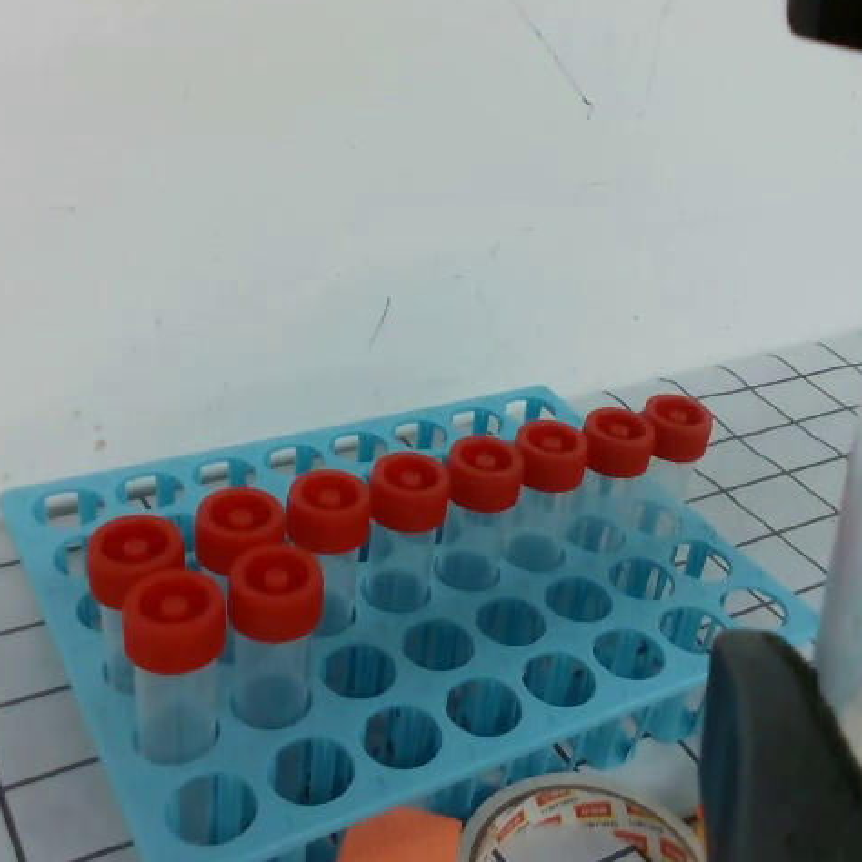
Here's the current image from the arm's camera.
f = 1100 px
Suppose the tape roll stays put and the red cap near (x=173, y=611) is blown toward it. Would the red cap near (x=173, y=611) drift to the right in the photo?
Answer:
yes
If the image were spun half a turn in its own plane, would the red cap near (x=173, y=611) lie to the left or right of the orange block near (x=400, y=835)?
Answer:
right
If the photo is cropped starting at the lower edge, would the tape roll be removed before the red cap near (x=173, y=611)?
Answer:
yes
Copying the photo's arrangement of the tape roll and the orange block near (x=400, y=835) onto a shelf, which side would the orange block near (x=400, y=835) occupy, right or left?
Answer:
left
